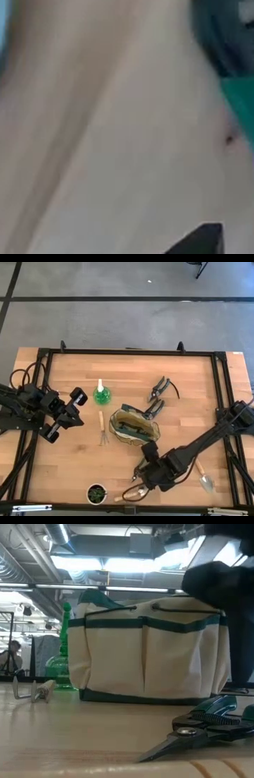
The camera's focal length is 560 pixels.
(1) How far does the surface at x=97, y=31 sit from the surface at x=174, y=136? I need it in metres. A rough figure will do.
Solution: Straight-line distance, the surface at x=174, y=136 to the surface at x=97, y=31: 0.03m.
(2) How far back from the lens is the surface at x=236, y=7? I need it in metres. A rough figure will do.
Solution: The camera depth at the surface at x=236, y=7 is 0.11m.
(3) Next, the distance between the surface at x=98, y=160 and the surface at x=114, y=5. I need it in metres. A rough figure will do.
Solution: The vector from the surface at x=98, y=160 to the surface at x=114, y=5 has a length of 0.03m.
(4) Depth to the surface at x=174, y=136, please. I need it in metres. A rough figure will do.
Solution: Measured from the camera, the surface at x=174, y=136 is 0.12m away.
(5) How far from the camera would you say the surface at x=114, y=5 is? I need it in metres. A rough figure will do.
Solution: The camera sees the surface at x=114, y=5 at a depth of 0.12m.
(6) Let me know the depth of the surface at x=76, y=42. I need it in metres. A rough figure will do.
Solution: The depth of the surface at x=76, y=42 is 0.12m.
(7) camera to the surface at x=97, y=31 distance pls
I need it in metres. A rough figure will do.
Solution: From the lens, the surface at x=97, y=31 is about 0.12m away.
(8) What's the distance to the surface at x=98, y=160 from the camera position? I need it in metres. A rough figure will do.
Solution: Relative to the camera, the surface at x=98, y=160 sits at a depth of 0.13m.
